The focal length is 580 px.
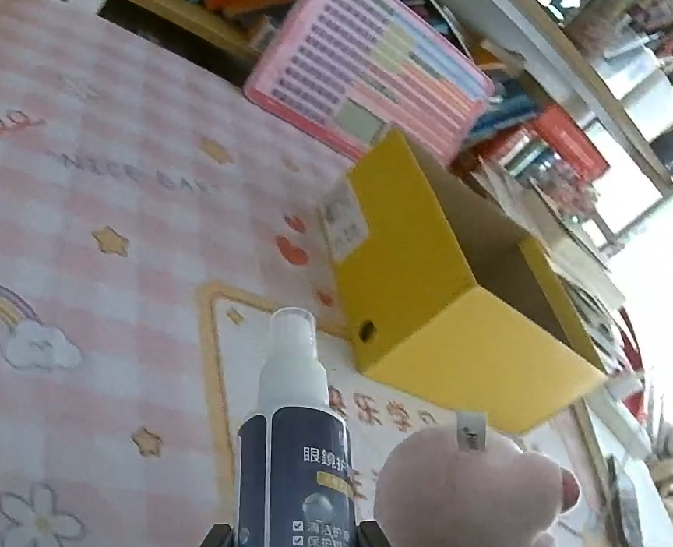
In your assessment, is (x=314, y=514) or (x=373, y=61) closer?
(x=314, y=514)

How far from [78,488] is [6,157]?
234 millimetres

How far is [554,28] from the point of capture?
71.3cm

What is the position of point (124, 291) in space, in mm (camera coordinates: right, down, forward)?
(-126, 7, 334)

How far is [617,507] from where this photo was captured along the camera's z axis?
62.1 centimetres

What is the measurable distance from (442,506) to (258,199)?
0.375m

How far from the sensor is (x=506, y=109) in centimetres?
89.4

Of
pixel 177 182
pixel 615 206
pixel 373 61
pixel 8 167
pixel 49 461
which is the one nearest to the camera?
pixel 49 461

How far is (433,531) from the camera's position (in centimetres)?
19.3

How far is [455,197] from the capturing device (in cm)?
60.6

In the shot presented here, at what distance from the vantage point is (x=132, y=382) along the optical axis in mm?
294

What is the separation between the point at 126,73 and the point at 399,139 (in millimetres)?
269

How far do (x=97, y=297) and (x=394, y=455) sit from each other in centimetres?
19.9

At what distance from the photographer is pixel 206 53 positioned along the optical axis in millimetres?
714

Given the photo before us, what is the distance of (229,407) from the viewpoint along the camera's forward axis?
330 mm

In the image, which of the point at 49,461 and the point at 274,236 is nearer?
the point at 49,461

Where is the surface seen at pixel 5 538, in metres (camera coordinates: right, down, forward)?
(-0.136, 0.102, 0.192)

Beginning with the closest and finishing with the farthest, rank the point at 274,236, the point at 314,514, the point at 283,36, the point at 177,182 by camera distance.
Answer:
the point at 314,514 < the point at 177,182 < the point at 274,236 < the point at 283,36

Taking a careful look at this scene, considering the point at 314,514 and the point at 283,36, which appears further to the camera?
the point at 283,36

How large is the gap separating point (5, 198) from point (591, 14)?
0.804 meters

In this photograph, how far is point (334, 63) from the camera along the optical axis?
69.8 cm

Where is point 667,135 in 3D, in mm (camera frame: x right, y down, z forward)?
(585, -275, 906)

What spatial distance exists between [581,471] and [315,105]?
557 millimetres
